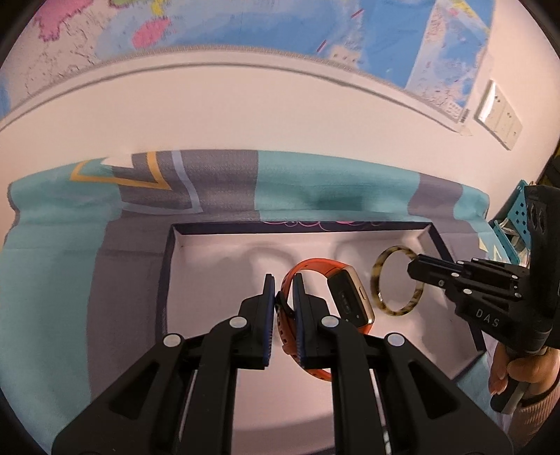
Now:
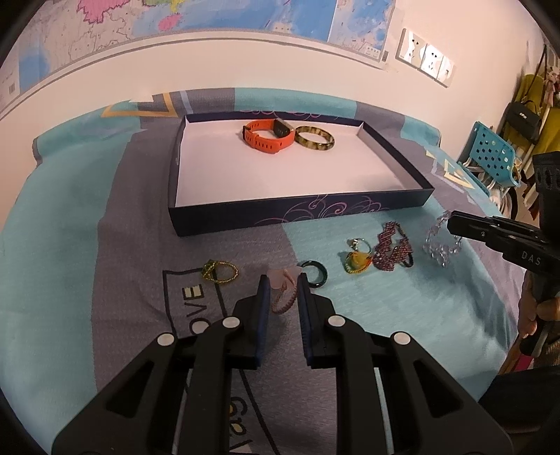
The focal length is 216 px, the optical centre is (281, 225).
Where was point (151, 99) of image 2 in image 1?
[130, 163]
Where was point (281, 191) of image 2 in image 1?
[315, 399]
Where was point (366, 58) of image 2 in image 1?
[444, 117]
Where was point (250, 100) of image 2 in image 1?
[281, 175]
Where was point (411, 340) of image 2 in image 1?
on the gripper
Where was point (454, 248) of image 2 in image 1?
hidden
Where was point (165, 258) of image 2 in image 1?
out of view
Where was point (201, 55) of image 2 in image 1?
[205, 93]
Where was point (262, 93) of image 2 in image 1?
[300, 164]
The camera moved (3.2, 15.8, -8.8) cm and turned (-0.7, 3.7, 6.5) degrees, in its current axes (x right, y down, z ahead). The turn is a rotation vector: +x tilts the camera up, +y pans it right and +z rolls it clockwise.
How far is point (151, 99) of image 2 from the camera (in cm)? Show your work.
In image 1: (130, 163)
Lens distortion: too large to triangulate
Depth ≈ 26.0 cm
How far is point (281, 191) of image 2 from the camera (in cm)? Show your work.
In image 1: (315, 399)
Lens distortion: too large to triangulate
Depth ≈ 21.2 cm
